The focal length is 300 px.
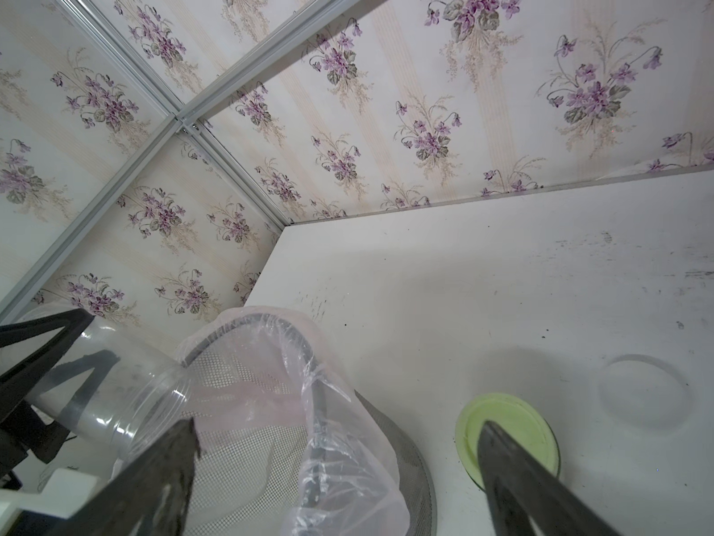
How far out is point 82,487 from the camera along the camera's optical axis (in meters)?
0.162

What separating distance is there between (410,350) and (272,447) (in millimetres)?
243

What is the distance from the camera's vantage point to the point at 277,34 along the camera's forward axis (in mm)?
495

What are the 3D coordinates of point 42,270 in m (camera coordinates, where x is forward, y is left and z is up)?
(0.503, 0.577, -0.003)

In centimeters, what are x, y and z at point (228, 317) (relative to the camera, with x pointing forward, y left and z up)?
(30.9, 13.7, -4.9)

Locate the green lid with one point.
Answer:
(505, 417)

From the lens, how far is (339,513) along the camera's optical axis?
0.164m

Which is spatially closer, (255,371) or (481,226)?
(255,371)

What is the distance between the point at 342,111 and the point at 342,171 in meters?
0.139

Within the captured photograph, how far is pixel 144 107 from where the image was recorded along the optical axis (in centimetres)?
64.6

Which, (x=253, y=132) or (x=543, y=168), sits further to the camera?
(x=253, y=132)

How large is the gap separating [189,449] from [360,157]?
0.643 metres

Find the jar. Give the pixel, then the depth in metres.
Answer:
(102, 385), 0.210 metres

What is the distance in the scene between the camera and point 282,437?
40.1 centimetres

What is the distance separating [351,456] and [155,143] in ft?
2.463

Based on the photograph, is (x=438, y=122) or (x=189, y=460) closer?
(x=189, y=460)

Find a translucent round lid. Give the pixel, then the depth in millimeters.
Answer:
[644, 391], 340 millimeters

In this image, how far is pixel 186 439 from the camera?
3.51 inches

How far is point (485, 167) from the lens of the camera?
0.590 metres

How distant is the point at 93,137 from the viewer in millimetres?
574
